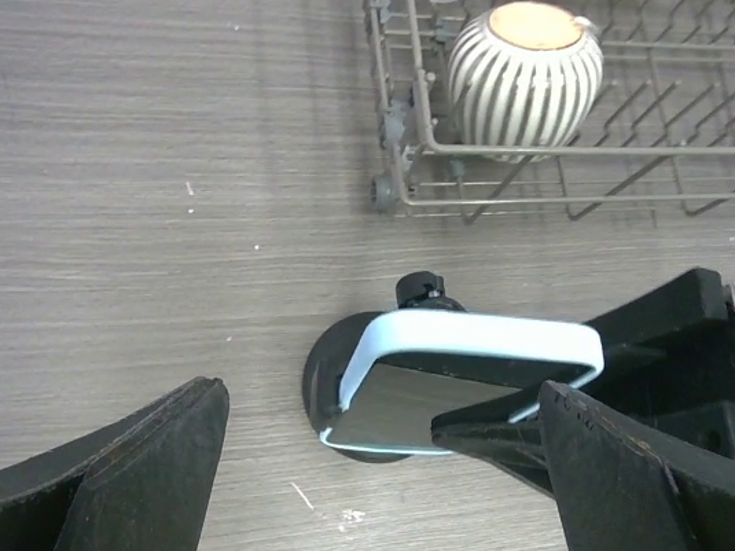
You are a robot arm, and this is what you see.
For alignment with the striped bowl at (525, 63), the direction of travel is right.
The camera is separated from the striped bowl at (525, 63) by 0.321 metres.
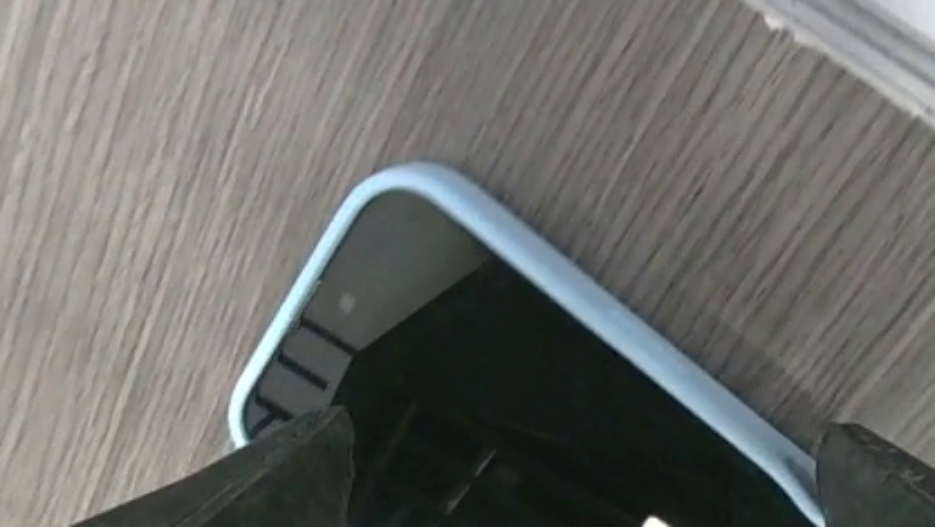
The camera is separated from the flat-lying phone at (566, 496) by 0.167 metres.
